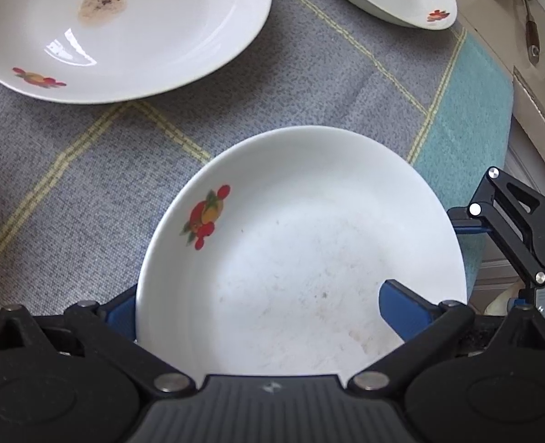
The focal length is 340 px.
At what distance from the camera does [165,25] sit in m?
0.17

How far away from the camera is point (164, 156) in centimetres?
16.1

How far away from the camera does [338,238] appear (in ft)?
0.57

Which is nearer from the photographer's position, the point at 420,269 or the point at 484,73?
the point at 420,269

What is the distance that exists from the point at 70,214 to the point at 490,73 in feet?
1.33

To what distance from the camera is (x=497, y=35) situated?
338mm

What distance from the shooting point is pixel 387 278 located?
17.8cm

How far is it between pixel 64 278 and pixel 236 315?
0.08 meters

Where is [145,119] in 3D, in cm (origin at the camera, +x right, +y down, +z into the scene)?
(-6.5, -5.1, 15.9)

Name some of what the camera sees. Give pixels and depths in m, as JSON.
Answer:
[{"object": "cloth", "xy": [321, 78], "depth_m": 0.204}, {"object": "fruit-print plate", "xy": [303, 251], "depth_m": 0.166}]

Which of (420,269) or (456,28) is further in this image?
(456,28)

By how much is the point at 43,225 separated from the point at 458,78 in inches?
13.54

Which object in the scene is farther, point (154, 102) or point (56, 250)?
point (154, 102)

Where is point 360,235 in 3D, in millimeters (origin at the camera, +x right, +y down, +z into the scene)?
(47, 8, 177)

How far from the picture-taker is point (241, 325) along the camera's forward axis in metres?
0.15

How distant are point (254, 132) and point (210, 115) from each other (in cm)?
2.6

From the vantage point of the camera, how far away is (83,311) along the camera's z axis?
0.283 feet

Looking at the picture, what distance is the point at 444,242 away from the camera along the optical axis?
172 mm
